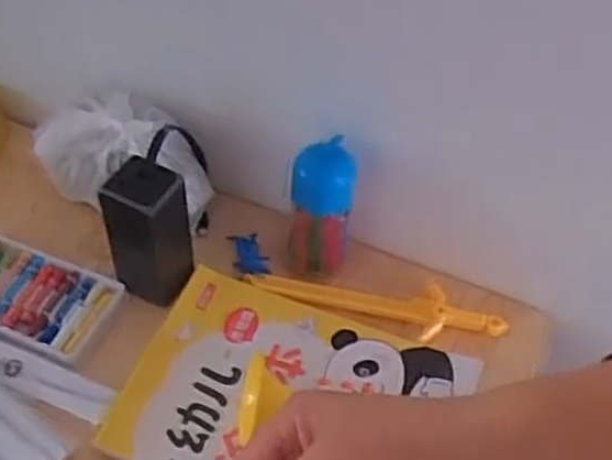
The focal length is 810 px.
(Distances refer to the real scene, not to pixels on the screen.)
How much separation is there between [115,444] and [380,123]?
0.327 metres

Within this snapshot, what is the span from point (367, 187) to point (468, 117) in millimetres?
124

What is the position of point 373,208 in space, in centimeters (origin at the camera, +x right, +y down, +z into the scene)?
(6.0, -1.9, 72.3)

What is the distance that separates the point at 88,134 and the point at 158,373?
0.699 ft

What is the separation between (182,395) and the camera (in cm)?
63.7

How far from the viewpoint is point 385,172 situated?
69.7cm

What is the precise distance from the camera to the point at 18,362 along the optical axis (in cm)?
64.9

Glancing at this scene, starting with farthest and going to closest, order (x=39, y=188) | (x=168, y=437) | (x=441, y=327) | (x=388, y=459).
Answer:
(x=39, y=188), (x=441, y=327), (x=168, y=437), (x=388, y=459)

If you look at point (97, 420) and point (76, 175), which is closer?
point (97, 420)

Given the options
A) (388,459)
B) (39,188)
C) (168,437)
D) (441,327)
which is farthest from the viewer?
(39,188)

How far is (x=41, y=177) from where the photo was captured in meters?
0.807

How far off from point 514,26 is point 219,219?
1.096ft

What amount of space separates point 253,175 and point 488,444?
446mm

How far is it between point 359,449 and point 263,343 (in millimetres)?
334

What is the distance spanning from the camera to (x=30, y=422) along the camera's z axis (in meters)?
0.614

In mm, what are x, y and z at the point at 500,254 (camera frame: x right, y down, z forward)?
(164, 21, 691)

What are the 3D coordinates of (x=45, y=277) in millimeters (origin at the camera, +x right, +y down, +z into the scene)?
(-228, 42, 700)

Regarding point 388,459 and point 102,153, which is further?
point 102,153

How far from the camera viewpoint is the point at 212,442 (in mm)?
613

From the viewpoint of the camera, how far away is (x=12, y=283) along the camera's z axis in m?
0.697

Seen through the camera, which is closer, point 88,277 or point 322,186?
point 322,186

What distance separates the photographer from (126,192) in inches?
24.22

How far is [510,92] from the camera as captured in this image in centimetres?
59.0
